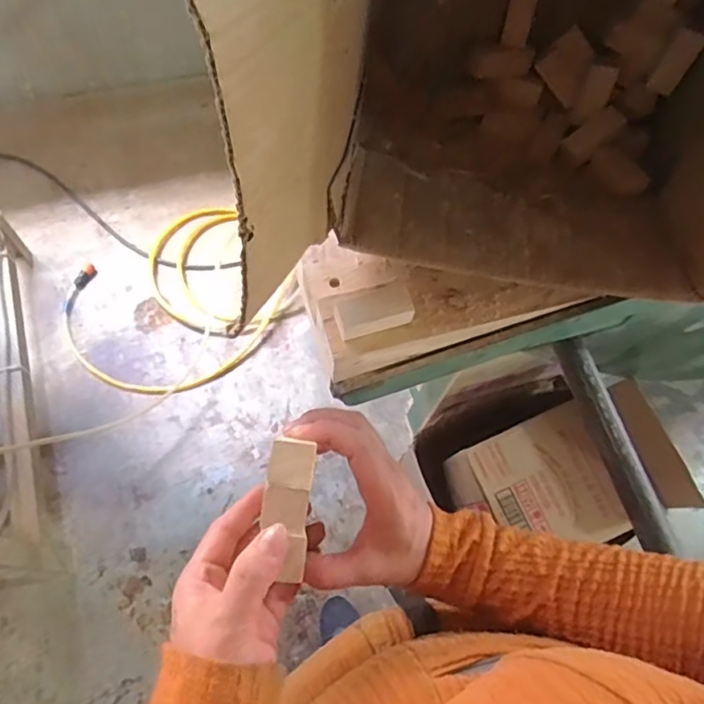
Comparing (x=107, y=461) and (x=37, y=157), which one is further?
(x=37, y=157)

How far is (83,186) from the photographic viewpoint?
1588 mm

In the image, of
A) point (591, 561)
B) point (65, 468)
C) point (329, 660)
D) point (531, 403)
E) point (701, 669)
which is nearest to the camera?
point (701, 669)

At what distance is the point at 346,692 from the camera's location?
32.6cm

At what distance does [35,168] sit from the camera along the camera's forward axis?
5.138 feet

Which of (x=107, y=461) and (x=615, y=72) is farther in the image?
(x=107, y=461)

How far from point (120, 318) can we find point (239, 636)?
1292 mm

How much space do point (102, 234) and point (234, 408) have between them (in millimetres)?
600

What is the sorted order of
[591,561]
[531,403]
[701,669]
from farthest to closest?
[531,403]
[591,561]
[701,669]

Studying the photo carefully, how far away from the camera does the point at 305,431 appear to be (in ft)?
1.14

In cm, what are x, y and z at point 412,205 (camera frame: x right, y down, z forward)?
(5.2, -12.6, 49.1)

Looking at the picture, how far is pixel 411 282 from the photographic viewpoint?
1.624 feet

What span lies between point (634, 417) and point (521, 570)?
0.65 meters

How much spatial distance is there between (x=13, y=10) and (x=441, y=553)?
1.66 metres

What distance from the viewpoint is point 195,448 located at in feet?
4.46

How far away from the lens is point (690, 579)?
1.143ft

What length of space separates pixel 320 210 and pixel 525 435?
694 millimetres

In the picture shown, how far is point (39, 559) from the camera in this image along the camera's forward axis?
3.525ft

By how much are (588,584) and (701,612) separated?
0.06 metres

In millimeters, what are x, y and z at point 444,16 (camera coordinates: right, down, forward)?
(89, -321, 547)

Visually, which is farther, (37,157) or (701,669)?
(37,157)

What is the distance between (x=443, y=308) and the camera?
488 millimetres

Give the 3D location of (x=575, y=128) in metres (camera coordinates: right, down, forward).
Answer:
(0.225, -0.226, 0.577)
